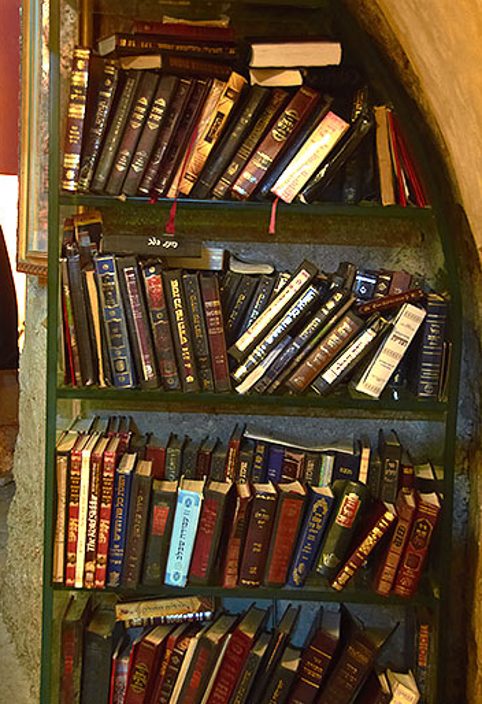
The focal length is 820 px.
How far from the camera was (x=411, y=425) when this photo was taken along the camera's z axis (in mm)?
2291

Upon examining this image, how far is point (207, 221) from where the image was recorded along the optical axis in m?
2.25

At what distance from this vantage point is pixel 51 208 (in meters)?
1.94

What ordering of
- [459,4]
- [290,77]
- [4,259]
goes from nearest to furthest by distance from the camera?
[459,4] → [290,77] → [4,259]

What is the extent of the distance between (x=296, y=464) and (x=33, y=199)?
1.29m

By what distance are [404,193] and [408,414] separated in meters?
0.63

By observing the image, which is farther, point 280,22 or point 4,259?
point 4,259

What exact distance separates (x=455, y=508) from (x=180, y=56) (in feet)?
4.49

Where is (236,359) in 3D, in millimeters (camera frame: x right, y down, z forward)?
(-12, 19, 2047)

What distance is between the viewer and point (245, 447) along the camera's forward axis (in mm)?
2105

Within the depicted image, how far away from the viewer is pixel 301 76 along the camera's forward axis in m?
1.91

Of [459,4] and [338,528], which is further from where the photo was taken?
[338,528]

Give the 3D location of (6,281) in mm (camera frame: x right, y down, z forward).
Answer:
(-1177, -353, 4121)

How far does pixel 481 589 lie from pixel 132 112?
1.41m

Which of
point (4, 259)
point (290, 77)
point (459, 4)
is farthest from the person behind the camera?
point (4, 259)

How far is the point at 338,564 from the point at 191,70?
49.4 inches

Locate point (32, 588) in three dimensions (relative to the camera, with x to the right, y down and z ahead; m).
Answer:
(-0.70, 0.80, 2.77)

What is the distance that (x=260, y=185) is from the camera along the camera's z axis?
1956 millimetres

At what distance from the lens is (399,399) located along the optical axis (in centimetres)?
199

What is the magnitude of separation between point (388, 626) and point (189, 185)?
4.41 ft

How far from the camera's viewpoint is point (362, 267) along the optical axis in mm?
2258

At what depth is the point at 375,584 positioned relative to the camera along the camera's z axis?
6.64 ft
